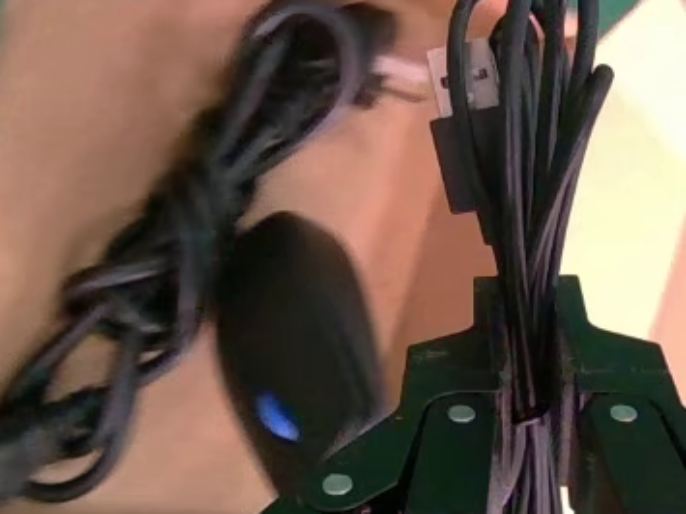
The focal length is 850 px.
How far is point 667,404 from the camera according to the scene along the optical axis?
0.110 metres

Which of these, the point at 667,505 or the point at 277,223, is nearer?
the point at 667,505

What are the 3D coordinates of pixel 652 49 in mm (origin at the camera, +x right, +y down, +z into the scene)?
(148, -100, 392)

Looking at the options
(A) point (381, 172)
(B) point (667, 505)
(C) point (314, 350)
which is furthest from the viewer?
(A) point (381, 172)

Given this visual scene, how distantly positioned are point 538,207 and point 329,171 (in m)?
0.193

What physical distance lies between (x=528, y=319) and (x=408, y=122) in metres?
0.213

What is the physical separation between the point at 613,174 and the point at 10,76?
0.264m

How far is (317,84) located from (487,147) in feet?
0.527

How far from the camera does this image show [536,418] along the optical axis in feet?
0.458

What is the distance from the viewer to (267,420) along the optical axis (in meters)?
0.267

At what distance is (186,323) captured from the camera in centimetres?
28.9

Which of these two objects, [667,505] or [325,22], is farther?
[325,22]

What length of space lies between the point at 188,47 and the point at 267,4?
1.16 inches

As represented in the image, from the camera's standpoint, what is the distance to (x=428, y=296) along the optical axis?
0.348 m

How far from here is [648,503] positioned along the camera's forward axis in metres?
0.090

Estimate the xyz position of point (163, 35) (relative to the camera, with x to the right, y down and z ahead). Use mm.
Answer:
(-56, -71, 287)

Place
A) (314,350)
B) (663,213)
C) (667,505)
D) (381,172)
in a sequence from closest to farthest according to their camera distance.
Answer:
1. (667,505)
2. (314,350)
3. (381,172)
4. (663,213)

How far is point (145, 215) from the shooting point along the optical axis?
0.957ft

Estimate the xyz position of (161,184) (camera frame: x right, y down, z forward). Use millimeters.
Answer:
(-58, -24, 293)

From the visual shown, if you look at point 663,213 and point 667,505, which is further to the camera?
point 663,213

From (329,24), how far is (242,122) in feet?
0.145

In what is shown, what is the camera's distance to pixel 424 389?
121mm

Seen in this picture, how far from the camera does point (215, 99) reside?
0.299m
